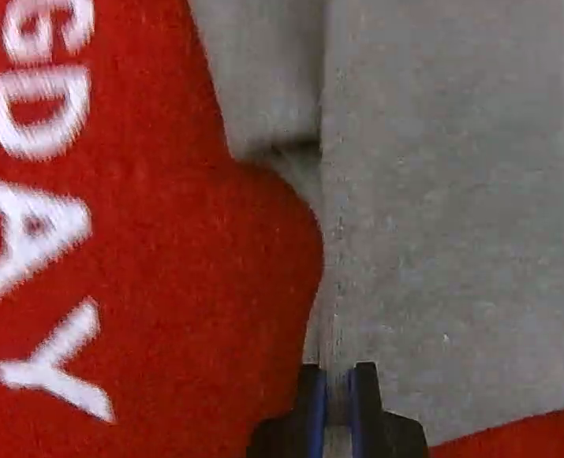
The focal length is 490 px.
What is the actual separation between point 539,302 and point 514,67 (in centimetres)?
8.4

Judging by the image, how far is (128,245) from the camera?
12.5 cm

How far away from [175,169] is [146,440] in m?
0.07

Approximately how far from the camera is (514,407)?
0.13 metres

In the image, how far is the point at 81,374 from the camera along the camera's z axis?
0.12 metres

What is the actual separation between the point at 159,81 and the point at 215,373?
0.272ft

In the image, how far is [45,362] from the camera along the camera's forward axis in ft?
0.38

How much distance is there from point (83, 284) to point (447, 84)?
12.4 cm

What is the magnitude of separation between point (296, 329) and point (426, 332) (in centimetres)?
3.7

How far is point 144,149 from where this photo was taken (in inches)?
5.12

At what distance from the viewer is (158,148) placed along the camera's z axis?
0.13 metres

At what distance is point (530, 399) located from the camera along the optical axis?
0.14 meters

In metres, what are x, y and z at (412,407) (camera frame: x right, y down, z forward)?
(0.036, 0.050, 0.127)

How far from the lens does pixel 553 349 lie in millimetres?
142

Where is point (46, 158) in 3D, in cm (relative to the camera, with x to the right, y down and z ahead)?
(-6.5, -2.0, 12.3)

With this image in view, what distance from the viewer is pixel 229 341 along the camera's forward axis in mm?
127

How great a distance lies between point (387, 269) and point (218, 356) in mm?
52

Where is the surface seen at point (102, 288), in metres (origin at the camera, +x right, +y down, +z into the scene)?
(-0.048, 0.015, 0.122)
